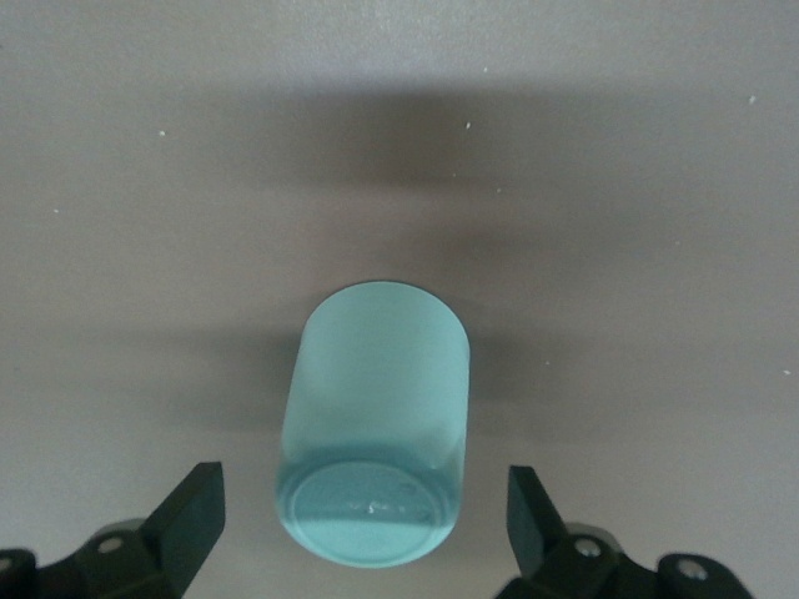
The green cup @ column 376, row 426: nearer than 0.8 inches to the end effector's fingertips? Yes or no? no
